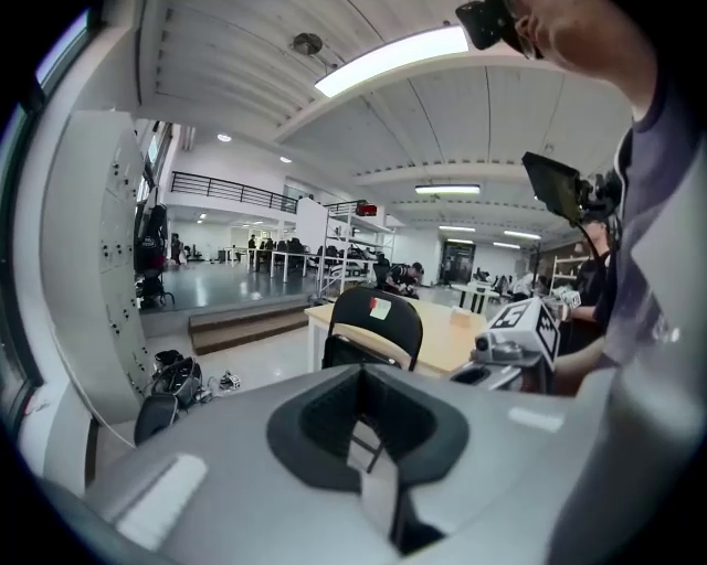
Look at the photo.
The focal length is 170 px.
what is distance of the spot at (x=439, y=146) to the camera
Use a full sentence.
The spot at (x=439, y=146) appears at a camera distance of 1.91 meters.
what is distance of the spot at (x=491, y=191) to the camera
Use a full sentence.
The spot at (x=491, y=191) appears at a camera distance of 2.76 meters.
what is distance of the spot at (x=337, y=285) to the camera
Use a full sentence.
The spot at (x=337, y=285) appears at a camera distance of 3.39 meters.
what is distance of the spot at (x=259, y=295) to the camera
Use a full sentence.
The spot at (x=259, y=295) appears at a camera distance of 2.53 meters.
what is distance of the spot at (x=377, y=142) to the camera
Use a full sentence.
The spot at (x=377, y=142) appears at a camera distance of 2.12 meters.
